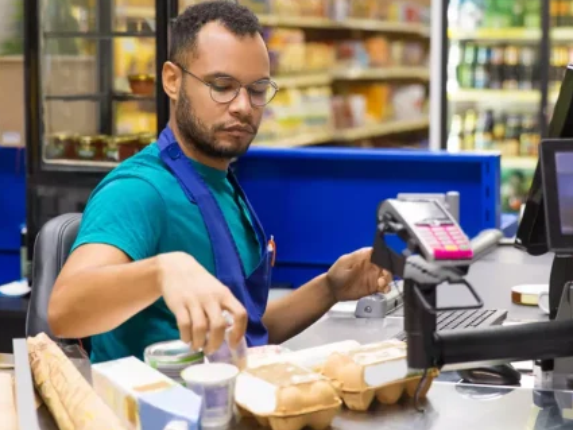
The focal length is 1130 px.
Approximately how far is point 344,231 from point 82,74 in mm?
1648

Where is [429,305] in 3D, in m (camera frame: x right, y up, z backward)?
(0.21, -0.13, -1.68)

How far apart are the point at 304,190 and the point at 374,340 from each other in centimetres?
231

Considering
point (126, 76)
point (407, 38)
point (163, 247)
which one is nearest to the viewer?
point (163, 247)

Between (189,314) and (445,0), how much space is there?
585 centimetres

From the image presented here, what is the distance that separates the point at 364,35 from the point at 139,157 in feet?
26.9

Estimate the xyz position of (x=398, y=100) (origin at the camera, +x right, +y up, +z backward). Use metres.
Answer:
(1.07, 1.10, -10.81)

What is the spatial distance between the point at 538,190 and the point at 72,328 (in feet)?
2.89

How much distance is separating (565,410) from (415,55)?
990 cm

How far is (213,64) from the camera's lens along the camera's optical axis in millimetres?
2307

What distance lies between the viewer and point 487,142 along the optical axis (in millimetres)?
7917

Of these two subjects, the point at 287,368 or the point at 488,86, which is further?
the point at 488,86

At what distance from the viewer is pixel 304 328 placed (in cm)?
260

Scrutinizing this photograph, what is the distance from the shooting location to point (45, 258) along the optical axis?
286 cm

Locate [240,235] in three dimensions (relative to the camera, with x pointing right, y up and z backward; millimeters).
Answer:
(-99, -44, -2459)

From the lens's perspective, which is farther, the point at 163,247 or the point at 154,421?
the point at 163,247

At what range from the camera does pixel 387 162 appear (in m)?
4.64

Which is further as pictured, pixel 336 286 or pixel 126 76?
pixel 126 76

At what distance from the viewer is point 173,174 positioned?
2.34m

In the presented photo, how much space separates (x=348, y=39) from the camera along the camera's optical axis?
9.80 metres

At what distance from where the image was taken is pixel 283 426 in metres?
1.65

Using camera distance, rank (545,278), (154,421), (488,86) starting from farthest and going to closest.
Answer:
(488,86)
(545,278)
(154,421)

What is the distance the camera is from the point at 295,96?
8.19 meters
